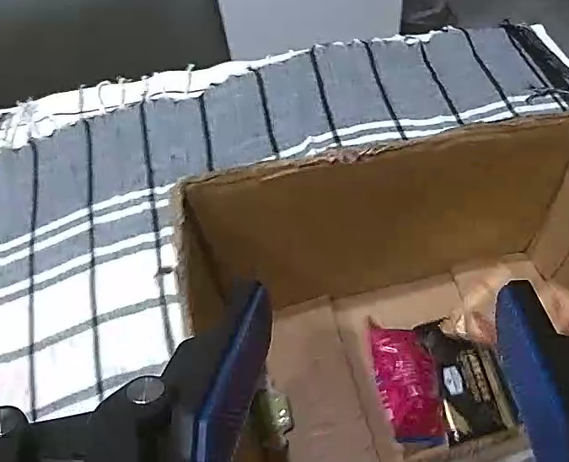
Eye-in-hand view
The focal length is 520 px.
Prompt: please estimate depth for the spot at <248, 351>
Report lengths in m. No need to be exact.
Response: 0.11 m

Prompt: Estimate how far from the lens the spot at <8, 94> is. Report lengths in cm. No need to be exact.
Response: 55 cm

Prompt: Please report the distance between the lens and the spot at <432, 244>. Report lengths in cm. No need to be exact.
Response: 32 cm

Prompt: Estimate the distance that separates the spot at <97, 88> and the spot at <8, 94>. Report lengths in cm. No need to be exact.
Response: 14 cm

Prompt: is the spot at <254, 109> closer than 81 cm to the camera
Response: yes

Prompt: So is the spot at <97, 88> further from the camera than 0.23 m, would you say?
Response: yes

